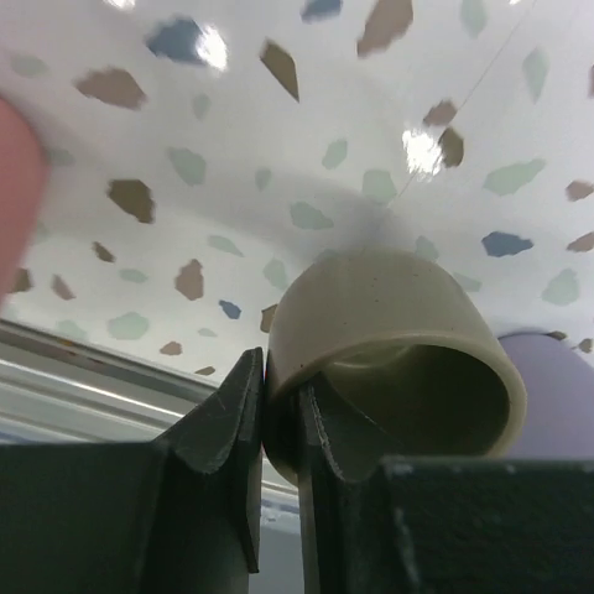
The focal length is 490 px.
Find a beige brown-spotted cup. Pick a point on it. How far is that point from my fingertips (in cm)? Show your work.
Where the fingertips would meet: pixel (279, 363), depth ≈ 14.9 cm
Beige brown-spotted cup: pixel (378, 321), depth ≈ 11.1 cm
Ahead = object depth − fingertip depth = 11.1 − 14.9 = -3.8 cm
Right of the fingertips ≈ 2.3 cm
Down from the fingertips ≈ -1.4 cm
Distance = √(ahead² + right² + down²) = √((-3.8)² + 2.3² + (-1.4)²) = 4.7 cm
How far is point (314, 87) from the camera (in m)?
0.150
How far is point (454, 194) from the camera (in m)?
0.173
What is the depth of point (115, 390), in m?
0.242
